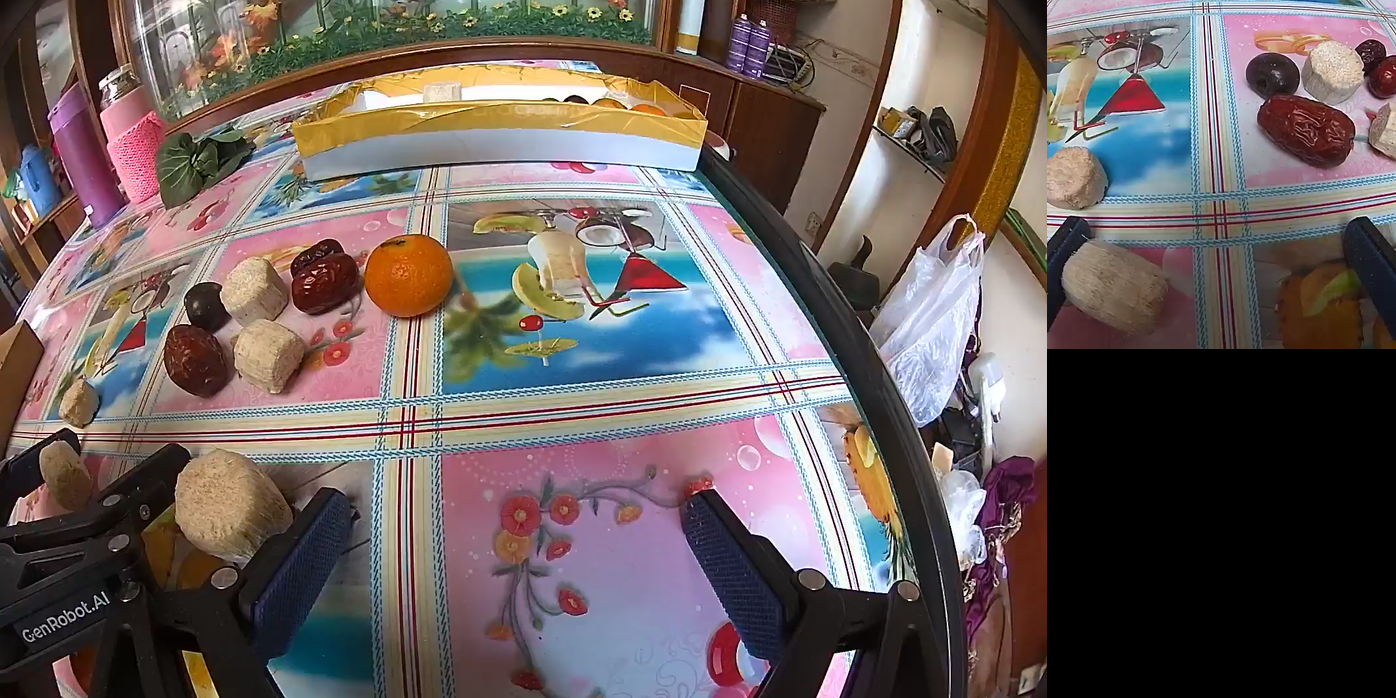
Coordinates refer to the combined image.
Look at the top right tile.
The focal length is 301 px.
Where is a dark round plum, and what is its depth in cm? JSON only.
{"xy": [1270, 75], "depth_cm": 14.2}
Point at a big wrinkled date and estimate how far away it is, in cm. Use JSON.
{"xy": [1306, 130], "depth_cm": 11.9}
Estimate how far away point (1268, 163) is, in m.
0.133
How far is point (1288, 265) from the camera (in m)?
0.106
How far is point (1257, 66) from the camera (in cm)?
14.6
